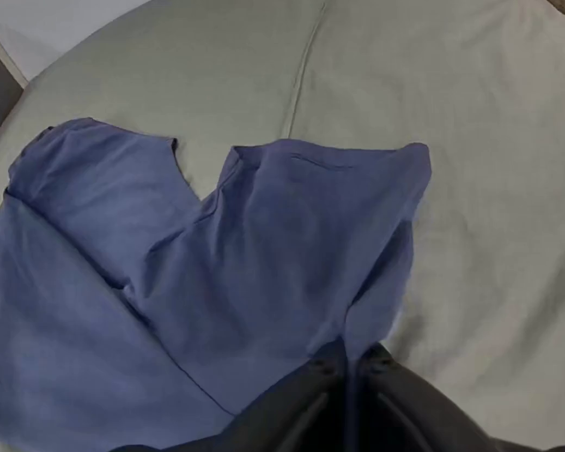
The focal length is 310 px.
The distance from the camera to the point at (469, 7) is 28 cm.
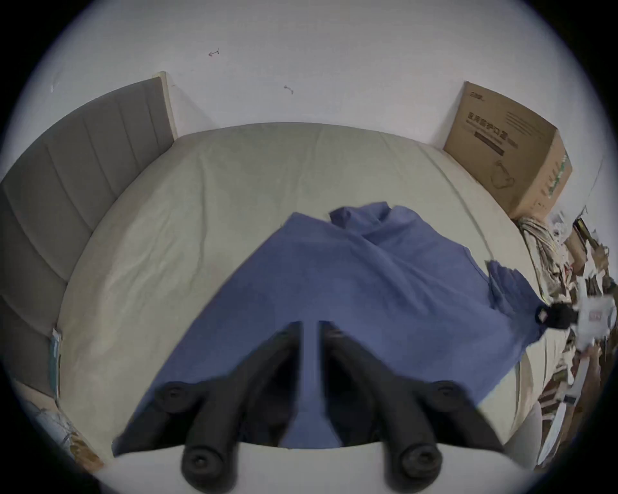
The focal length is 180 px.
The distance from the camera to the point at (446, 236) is 31 cm.
